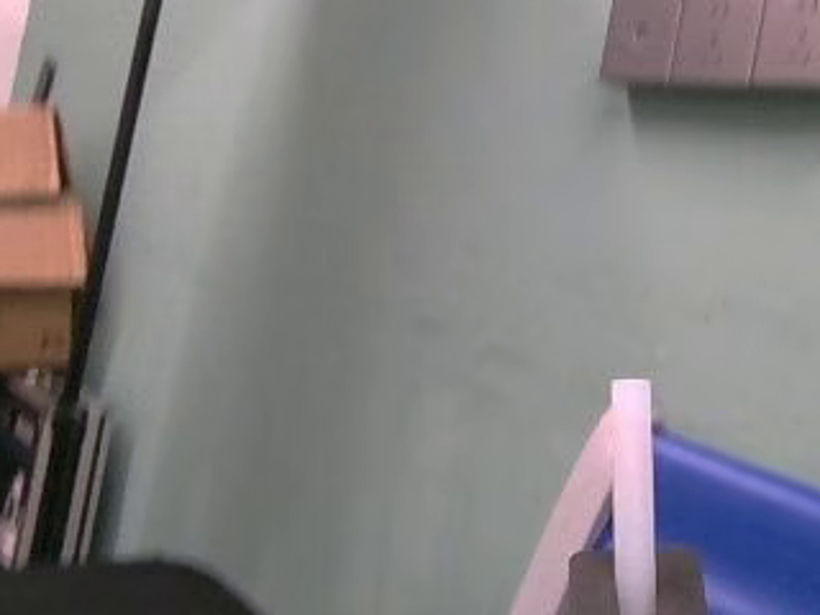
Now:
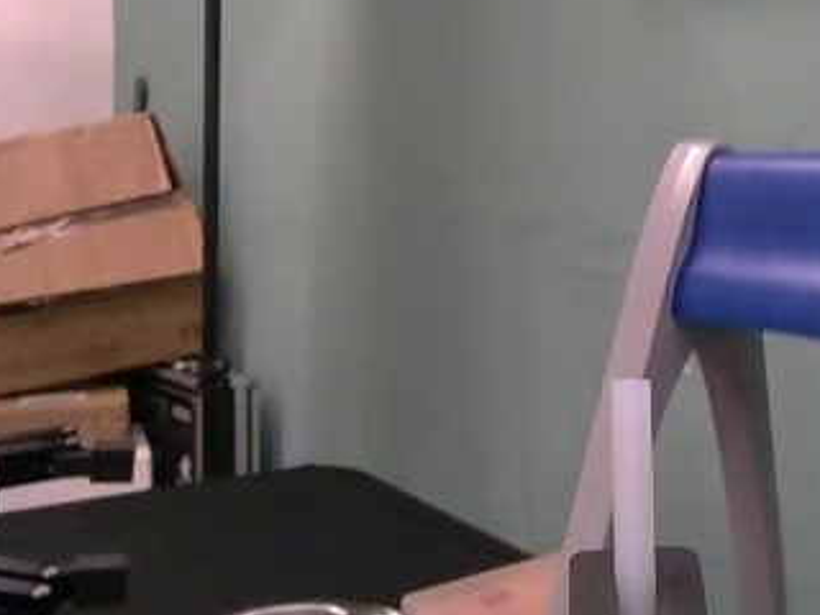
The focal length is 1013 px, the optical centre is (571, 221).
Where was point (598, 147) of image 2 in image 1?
[514, 266]
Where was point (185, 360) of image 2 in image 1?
[40, 370]
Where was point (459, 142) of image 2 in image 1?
[373, 221]
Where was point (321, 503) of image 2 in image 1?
out of view
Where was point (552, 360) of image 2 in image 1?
[428, 466]
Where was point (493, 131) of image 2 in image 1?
[410, 220]
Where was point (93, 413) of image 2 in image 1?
out of view
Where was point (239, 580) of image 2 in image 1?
out of view
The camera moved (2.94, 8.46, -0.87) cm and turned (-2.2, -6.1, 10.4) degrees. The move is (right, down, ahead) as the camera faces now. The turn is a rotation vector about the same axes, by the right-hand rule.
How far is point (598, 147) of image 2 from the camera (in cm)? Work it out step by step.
Match in image 1: (514, 266)
Lens distortion: small
Corrected for the turn = (514, 266) rotated by (2.2, 6.1, -10.4) degrees = (627, 227)
Parallax in y = 227 − 147 = 80 px
Pixels from centre = 227 − 221 = 6 px
Depth = (focal length × move down − pixels from centre × move ahead) ÷ parallax = (1013 × 8.46 − 6 × (-0.87)) ÷ 80 = (8569.98 − (-5.22)) ÷ 80 = 8575.2 ÷ 80 = 107.2 cm
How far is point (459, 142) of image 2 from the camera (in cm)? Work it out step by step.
Match in image 1: (373, 221)
Lens distortion: small
Corrected for the turn = (373, 221) rotated by (2.2, 6.1, -10.4) degrees = (482, 208)
Parallax in y = 208 − 142 = 66 px
Pixels from centre = 208 − 221 = -13 px
Depth = (focal length × move down − pixels from centre × move ahead) ÷ parallax = (1013 × 8.46 − (-13) × (-0.87)) ÷ 66 = (8569.98 − 11.31) ÷ 66 = 8558.67 ÷ 66 = 129.7 cm
